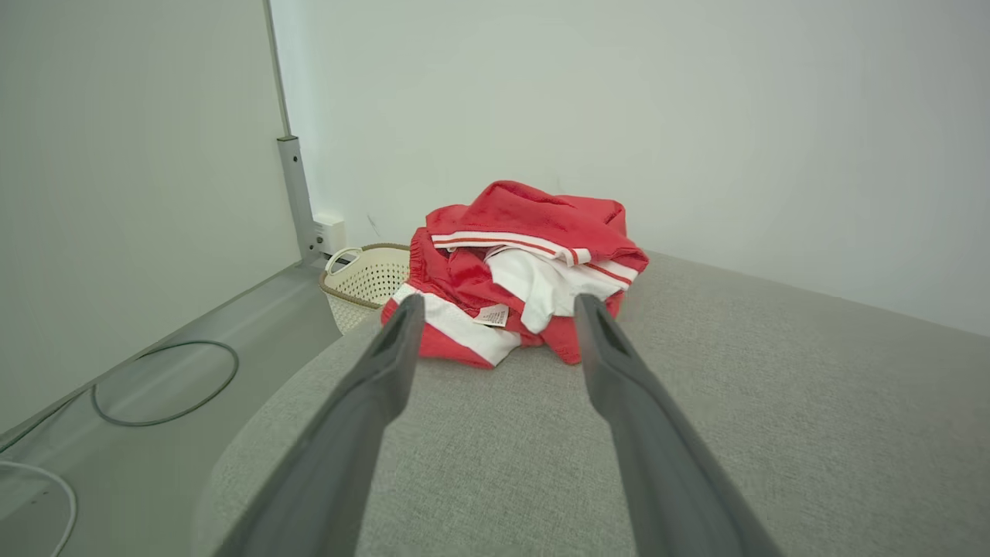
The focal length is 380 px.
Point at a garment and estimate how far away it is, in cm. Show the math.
Position in the image: (527, 248)
Opposite edges: (501, 358), (534, 189)
Apparent size = sqrt((534 - 501)^2 + (358 - 189)^2) = 172 px
Real size: about 14.8 cm
Distance = focal length * real size / apparent size = 380 * 14.8 / 172 = 32.7 cm
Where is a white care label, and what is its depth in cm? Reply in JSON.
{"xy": [493, 316], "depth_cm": 29.2}
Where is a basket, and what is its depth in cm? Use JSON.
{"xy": [387, 261], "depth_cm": 88.7}
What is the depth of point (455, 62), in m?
0.677
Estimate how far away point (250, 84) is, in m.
0.722
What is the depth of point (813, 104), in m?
0.488
